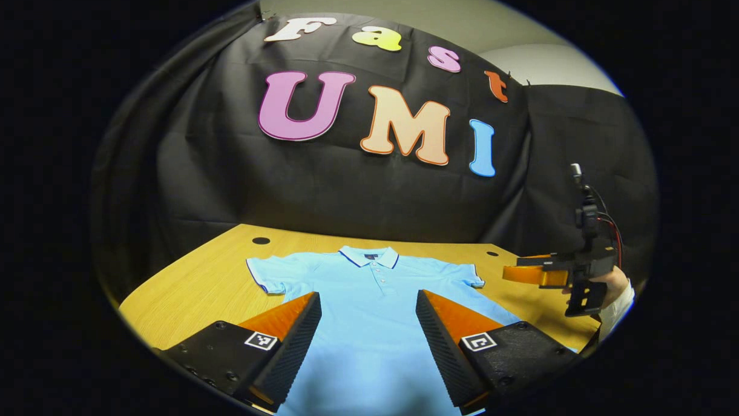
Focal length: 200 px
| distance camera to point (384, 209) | 66 centimeters |
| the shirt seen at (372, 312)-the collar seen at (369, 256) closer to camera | The shirt |
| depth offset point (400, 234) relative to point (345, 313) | 44 centimeters |
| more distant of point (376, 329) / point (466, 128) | Point (466, 128) |
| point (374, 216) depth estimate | 66 centimeters |
